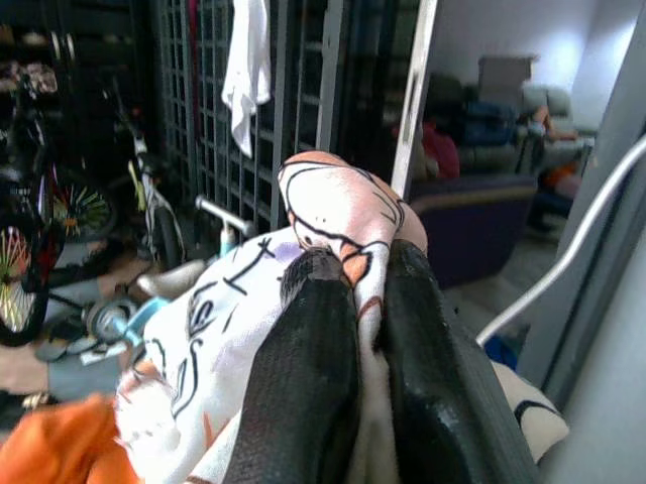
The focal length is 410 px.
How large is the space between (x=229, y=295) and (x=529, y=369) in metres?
0.671

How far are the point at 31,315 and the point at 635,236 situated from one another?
5.056ft

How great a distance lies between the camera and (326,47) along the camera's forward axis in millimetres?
1013

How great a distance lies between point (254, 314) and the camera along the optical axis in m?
0.113

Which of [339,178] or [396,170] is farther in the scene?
[396,170]

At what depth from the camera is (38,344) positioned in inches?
50.32

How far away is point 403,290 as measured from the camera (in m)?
0.070

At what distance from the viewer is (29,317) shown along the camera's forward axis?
1.277m

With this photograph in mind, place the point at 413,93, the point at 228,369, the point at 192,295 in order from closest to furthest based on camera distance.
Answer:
the point at 228,369 < the point at 192,295 < the point at 413,93

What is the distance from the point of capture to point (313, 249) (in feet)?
0.284

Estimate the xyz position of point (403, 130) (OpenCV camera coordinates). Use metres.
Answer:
(0.205, -0.260, 1.011)

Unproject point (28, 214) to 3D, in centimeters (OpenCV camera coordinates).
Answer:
(-95.0, -6.8, 133.2)

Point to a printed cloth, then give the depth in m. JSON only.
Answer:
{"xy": [323, 216], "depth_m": 0.091}

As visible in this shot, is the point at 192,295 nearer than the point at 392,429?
No

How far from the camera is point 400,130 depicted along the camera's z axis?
101.6cm

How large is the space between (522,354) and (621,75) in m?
0.424

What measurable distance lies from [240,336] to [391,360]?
0.058 meters

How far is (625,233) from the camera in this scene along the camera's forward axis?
535 mm
